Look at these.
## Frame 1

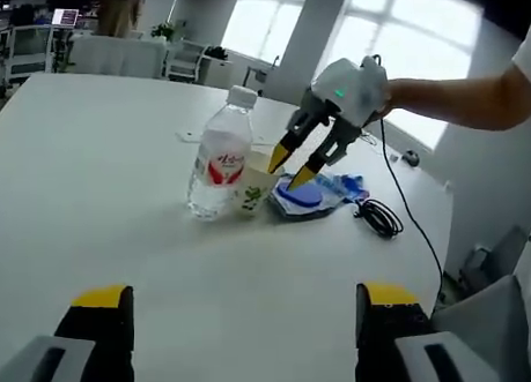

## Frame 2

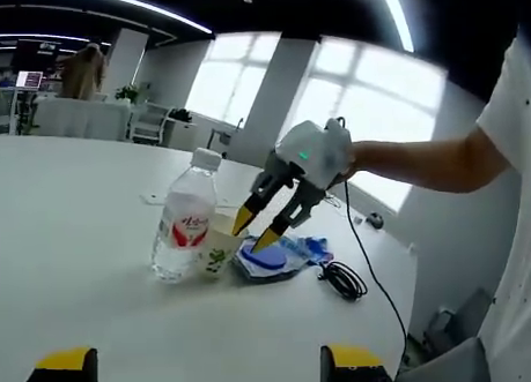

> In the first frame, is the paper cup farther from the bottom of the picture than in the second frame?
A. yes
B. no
A
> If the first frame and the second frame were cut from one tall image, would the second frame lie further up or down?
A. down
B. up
B
